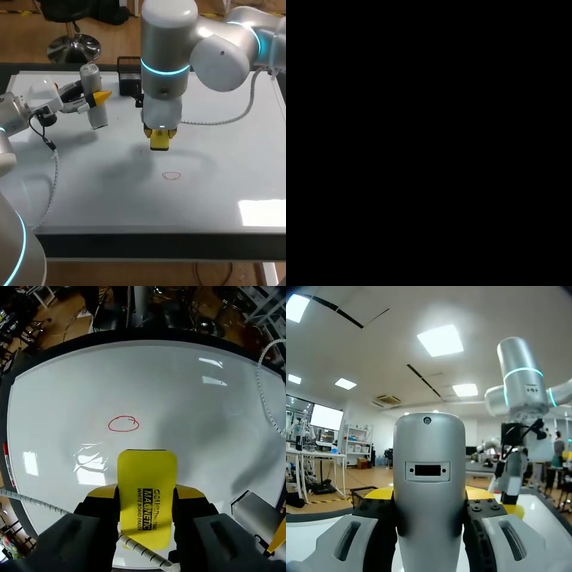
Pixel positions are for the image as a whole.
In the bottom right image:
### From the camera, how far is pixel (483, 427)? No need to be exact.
~4.7 m

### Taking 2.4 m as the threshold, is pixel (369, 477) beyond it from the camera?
yes

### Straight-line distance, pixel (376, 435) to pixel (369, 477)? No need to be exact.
~2.3 m

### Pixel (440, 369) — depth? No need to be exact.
~2.5 m

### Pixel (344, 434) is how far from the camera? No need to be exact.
~4.0 m

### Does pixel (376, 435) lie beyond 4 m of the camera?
yes

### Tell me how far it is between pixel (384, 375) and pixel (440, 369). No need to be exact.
~1.4 m

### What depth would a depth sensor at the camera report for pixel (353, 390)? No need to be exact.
~3.5 m

